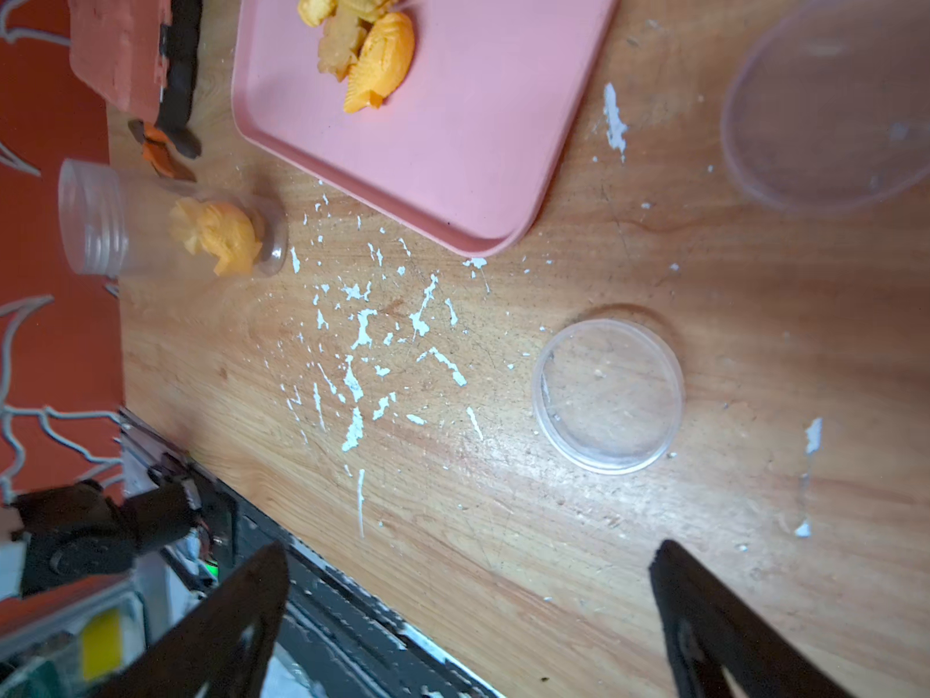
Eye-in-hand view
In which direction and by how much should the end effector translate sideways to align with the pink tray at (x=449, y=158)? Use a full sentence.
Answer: The arm's lateral step to align the jaws with the pink tray at (x=449, y=158) is 1.4 centimeters left.
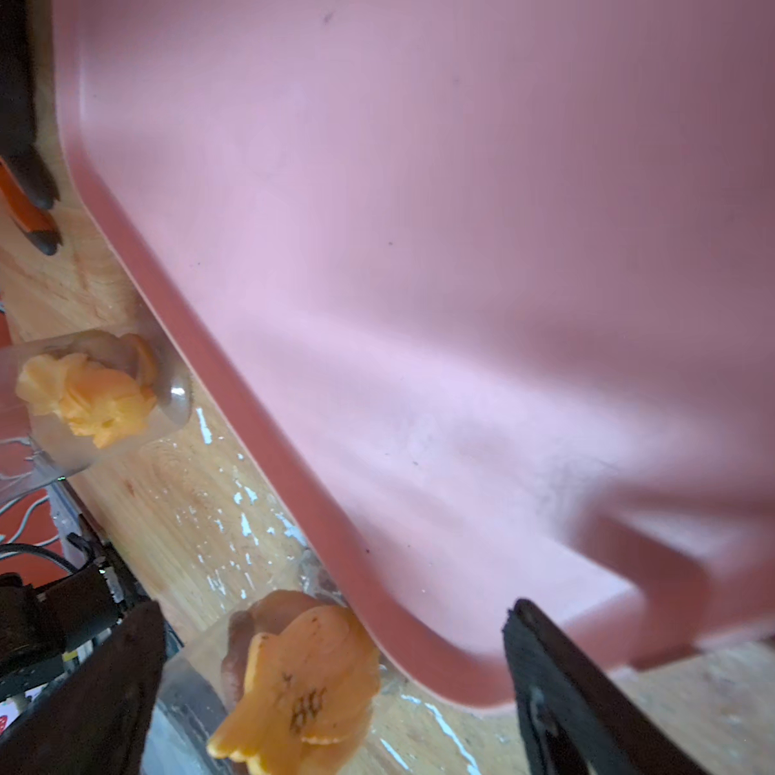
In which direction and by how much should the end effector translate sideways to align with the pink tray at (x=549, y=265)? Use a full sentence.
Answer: The arm's lateral step to align the jaws with the pink tray at (x=549, y=265) is 4.3 centimeters right.
